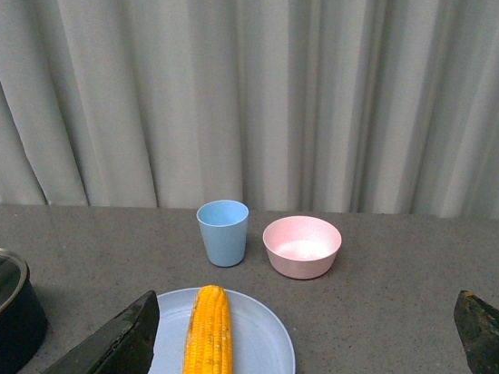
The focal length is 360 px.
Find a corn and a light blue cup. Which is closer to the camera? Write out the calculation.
Corn: at (208, 361), depth ≈ 35.2 cm
Light blue cup: at (231, 227), depth ≈ 51.8 cm
Compare the depths: 35.2 < 51.8
Closer to the camera: corn
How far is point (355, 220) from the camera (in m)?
0.686
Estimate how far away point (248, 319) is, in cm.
45.3
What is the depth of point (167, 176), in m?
0.702
